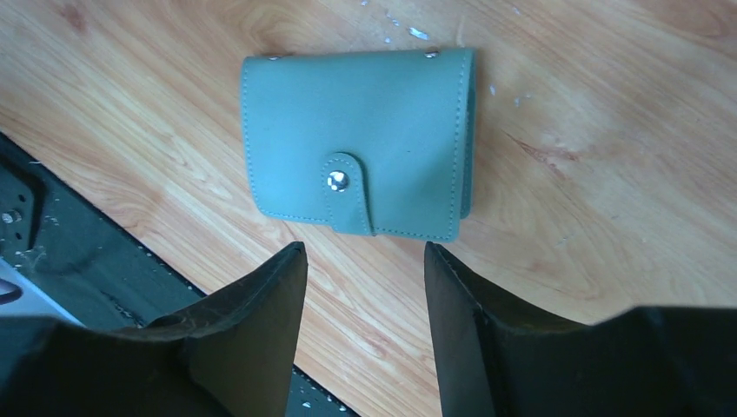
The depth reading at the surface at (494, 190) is 6.5 inches.
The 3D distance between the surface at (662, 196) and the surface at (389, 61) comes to 4.7 inches.
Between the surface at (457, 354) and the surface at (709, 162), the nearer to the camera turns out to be the surface at (457, 354).
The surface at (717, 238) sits 5.7 inches from the camera.
